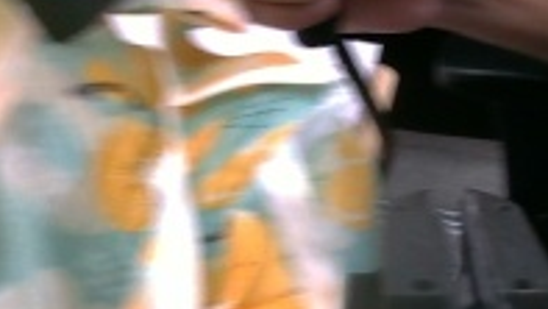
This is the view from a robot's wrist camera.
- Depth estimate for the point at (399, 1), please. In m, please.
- The point at (399, 1) sits about 0.279 m away.
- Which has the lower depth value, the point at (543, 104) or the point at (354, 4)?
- Going with the point at (354, 4).
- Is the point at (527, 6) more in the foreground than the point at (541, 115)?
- yes
